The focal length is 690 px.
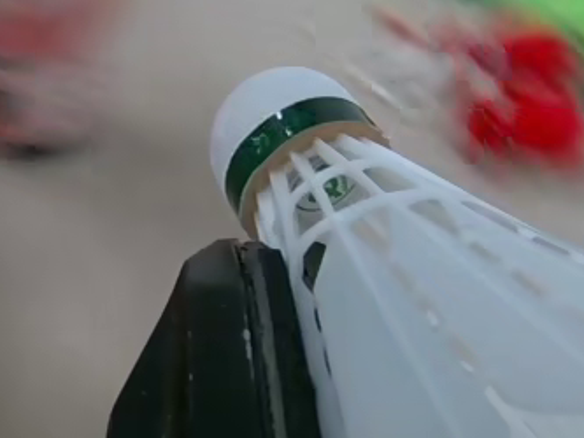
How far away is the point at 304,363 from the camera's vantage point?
6.5 cm

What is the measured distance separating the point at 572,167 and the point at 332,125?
0.409 metres

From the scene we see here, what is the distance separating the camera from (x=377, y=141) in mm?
103

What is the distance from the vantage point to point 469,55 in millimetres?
529

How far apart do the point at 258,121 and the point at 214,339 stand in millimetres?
44

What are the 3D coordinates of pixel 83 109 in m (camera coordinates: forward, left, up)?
(0.279, 0.088, 0.046)

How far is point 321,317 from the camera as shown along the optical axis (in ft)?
0.229

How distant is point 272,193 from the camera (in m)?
0.094

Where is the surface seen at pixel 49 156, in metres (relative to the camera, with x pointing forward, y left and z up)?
(0.286, 0.105, 0.027)

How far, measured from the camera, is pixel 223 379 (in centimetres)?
6.2

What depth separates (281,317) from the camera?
68mm

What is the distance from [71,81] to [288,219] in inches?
8.09

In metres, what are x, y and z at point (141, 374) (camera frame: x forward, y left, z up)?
(0.069, 0.015, -0.016)

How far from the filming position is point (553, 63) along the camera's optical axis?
501 millimetres

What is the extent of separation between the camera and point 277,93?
0.338 ft
